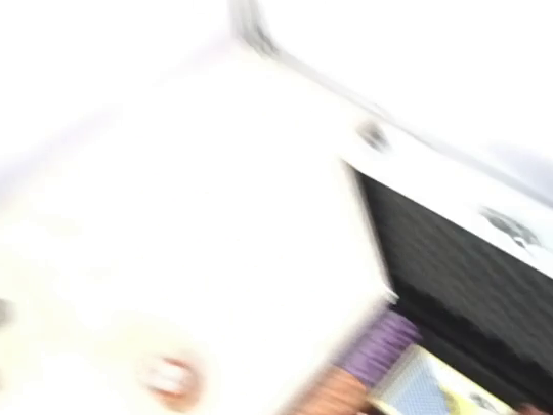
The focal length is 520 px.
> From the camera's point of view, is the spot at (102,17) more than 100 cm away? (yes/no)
No.
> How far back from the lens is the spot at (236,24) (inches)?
I'd estimate 32.2 in.
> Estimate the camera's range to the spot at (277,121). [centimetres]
Its depth is about 65.6 cm.
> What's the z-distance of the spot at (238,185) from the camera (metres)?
Close to 0.597 m.
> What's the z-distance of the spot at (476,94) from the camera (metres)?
It's 0.543 m away.
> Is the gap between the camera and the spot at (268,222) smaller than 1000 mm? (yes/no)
Yes.
